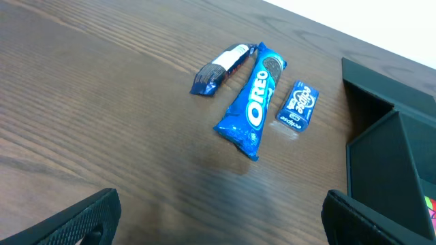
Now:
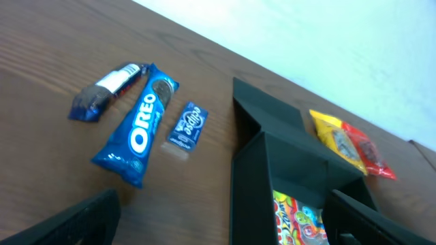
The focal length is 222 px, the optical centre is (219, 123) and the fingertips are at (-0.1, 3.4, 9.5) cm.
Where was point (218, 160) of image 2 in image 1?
[331, 144]
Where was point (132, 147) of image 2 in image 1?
[249, 120]
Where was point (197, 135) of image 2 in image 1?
[309, 115]
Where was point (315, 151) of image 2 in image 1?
out of view
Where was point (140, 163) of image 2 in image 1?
[256, 136]
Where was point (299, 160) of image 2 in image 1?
out of view
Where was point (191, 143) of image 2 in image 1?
[303, 123]
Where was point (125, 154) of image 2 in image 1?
[243, 125]
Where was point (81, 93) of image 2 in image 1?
[201, 70]
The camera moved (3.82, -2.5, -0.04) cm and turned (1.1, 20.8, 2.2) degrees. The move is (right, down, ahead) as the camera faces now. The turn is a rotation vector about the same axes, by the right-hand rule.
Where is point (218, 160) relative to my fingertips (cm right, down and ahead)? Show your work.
Match in image 1: (331, 144)
Lens distortion: small
Corrected for the turn = (331, 144) rotated by (-1.1, -20.8, -2.2) degrees = (243, 144)
Disparity in x = 243 - 218 = 25 px
Pixels from centre = 243 - 219 = 24 px
Depth = (focal length * move right - pixels from centre * move ahead) / disparity = (222 * 3.82 - 24 * (-0.04)) / 25 = (848.04 - (-0.96)) / 25 = 849 / 25 = 34.0 cm
Right of the camera = (x - centre x) * depth / focal length = (218 - 219) * 34.0 / 222 = -0.2 cm
Down from the camera = (y - centre y) * depth / focal length = (160 - 123) * 34.0 / 222 = 5.7 cm
From the fingertips = (right, down, depth) - fingertips = (-0.2, 5.7, 34.0) - (-0.1, 3.4, 9.5) = (-0.1, 2.3, 24.5) cm
Is that point where the fingertips would close? no
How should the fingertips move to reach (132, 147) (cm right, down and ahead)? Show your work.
Match in image 1: (249, 120)
Lens distortion: small
Corrected for the turn = (249, 120) rotated by (-1.1, -20.8, -2.2) degrees = (167, 125)
Disparity in x = 167 - 132 = 35 px
Pixels from centre = 167 - 219 = -52 px
Depth = (focal length * move right - pixels from centre * move ahead) / disparity = (222 * 3.82 - (-52) * (-0.04)) / 35 = (848.04 - 2.08) / 35 = 845.96 / 35 = 24.2 cm
Right of the camera = (x - centre x) * depth / focal length = (132 - 219) * 24.2 / 222 = -9.5 cm
Down from the camera = (y - centre y) * depth / focal length = (147 - 123) * 24.2 / 222 = 2.6 cm
From the fingertips = (right, down, depth) - fingertips = (-9.5, 2.6, 24.2) - (-0.1, 3.4, 9.5) = (-9.4, -0.8, 14.7) cm
Is that point where the fingertips would close? no
